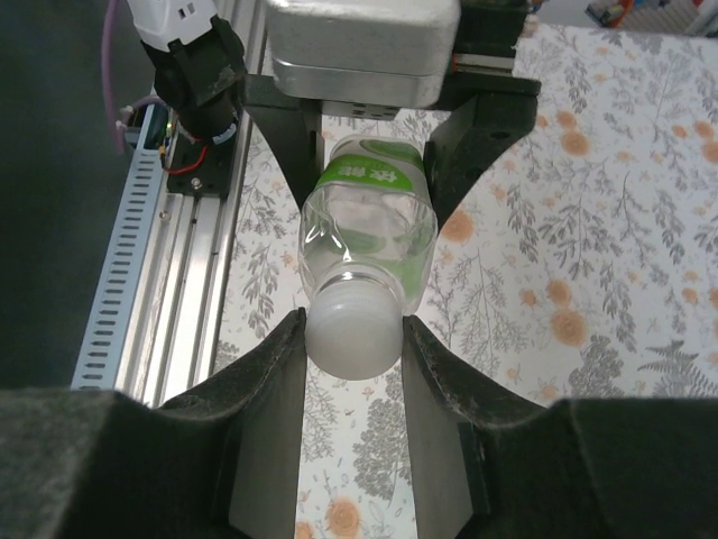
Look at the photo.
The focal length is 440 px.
**Question:** How much distance separates the camera from the aluminium rail near (169,282)?
**Answer:** 19in

**Question:** Tell me the distance from the viewpoint to the surface at (143,108).
**Answer:** 22in

**Question:** How far from the camera would you say the white cap near (353,328) is?
**Answer:** 5in

**Question:** What depth would a depth sensor at the camera report for the surface at (568,344)?
**Answer:** 19in

